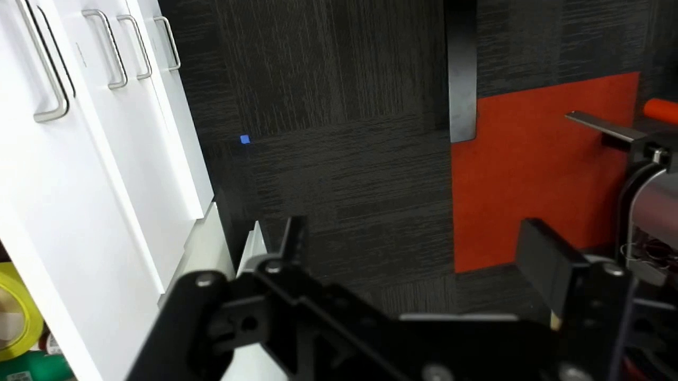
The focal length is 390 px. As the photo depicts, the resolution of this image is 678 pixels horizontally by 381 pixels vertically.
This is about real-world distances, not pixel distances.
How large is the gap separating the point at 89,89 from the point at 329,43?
0.662m

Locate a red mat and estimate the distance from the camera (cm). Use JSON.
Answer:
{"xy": [524, 180], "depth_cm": 125.5}

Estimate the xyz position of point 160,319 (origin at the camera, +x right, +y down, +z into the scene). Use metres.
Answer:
(-0.043, 0.030, 0.092)

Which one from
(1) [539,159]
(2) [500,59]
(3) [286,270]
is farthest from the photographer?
(1) [539,159]

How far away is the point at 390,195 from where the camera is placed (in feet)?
3.996

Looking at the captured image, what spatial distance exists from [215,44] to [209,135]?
24.1 cm

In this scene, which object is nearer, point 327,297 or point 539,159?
point 327,297

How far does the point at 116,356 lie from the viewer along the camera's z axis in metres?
0.375

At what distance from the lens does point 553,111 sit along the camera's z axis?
1.180 meters

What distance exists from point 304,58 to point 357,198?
1.445 ft

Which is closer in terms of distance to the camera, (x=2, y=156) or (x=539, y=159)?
(x=2, y=156)

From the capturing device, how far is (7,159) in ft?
0.927

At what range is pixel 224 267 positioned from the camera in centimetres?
104.7

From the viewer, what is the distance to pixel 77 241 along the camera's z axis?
34.7cm

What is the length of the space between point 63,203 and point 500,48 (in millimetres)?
1103

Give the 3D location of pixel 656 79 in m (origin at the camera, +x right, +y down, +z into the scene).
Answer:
(0.950, -0.343, 1.177)

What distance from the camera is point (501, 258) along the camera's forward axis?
1.350 m

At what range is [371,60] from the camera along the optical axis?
1.070 m
